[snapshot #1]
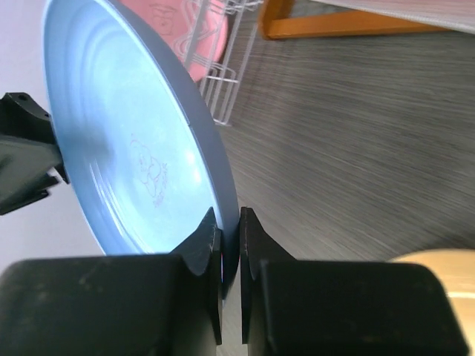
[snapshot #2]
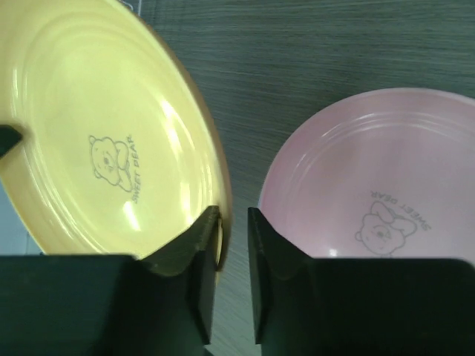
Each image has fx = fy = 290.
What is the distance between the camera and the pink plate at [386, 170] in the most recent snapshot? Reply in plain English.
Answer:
About 0.210 meters.
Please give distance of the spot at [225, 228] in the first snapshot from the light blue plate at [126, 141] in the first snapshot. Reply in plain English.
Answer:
approx 0.120 meters
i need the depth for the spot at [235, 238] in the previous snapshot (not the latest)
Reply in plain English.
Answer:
Roughly 0.116 meters.
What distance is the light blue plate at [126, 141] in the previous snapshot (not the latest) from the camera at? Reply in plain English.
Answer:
Around 0.197 meters.
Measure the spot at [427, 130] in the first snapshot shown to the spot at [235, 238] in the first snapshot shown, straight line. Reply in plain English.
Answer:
It comes to 0.197 meters.
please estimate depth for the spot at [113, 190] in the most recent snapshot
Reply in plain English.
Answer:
The camera is 0.188 meters from the spot at [113, 190] in the most recent snapshot.
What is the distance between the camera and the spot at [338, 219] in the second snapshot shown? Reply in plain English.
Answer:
It's 0.234 meters away.
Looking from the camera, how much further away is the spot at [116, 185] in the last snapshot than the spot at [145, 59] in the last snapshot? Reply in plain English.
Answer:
Something like 0.048 meters.
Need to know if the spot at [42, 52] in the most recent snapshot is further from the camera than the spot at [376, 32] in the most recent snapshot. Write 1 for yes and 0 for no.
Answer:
0
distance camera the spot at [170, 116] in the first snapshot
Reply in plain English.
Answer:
Somewhere near 0.152 meters.
